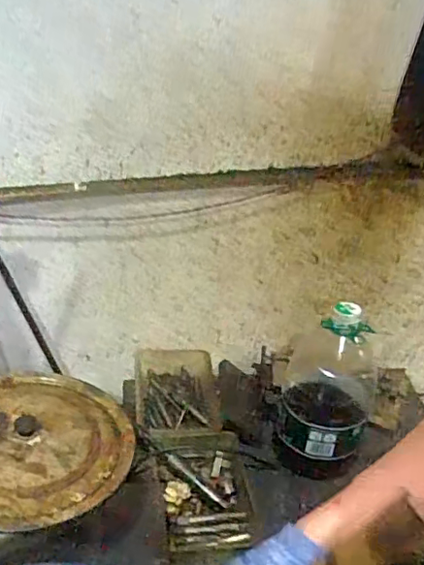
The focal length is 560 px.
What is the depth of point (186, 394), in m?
1.17
